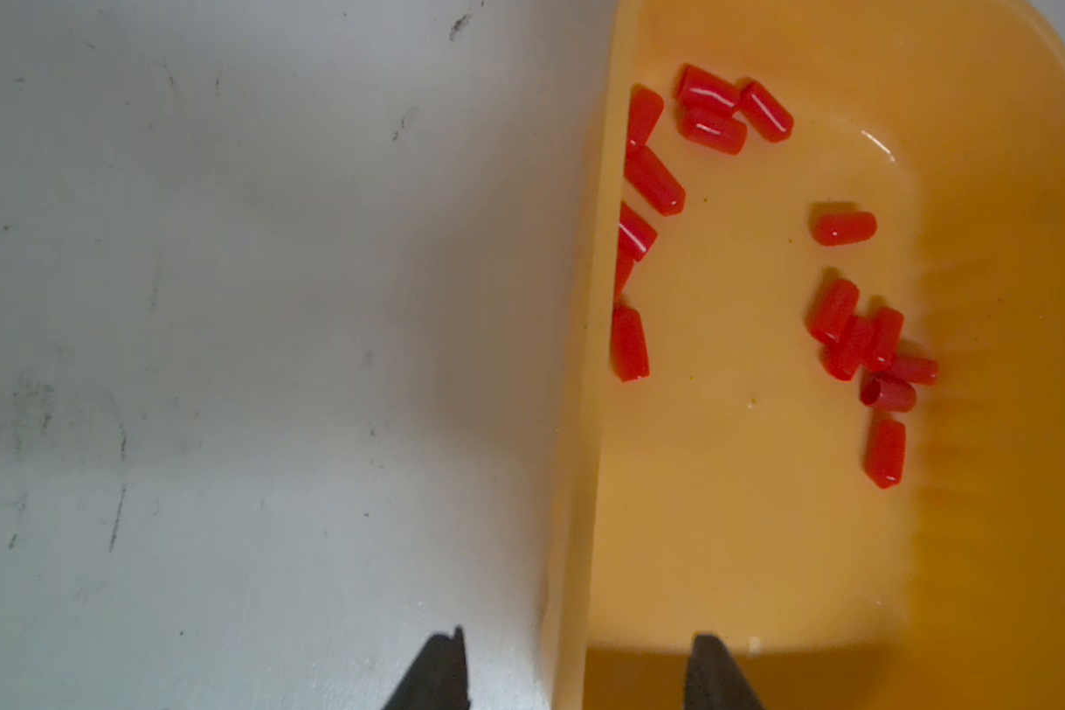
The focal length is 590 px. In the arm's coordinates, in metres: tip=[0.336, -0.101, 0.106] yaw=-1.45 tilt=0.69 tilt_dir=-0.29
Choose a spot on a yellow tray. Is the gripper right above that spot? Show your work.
Yellow tray: pixel (919, 607)
Spot straight below the gripper: (481, 553)
Gap right in the image ≈ 0.155 m
Gap up in the image ≈ -0.023 m
Image right, in the arm's axes = (cos(yaw), sin(yaw)) = (cos(-1.45), sin(-1.45)) = (0.121, -0.993)
Image up, in the arm's axes = (-sin(yaw), cos(yaw)) = (0.993, 0.121)
Move = gap right × image right + gap up × image up = 0.155 × (0.121, -0.993) + (-0.023) × (0.993, 0.121) = (-0.004, -0.157) m
Goal = tip + move = (0.336, -0.101) + (-0.004, -0.157) = (0.332, -0.258) m
Distance to move = √((-0.004)² + (-0.157)²) = 0.157 m
Lined up (within 0.02 m)? 0.157 ≥ 0.02, so no
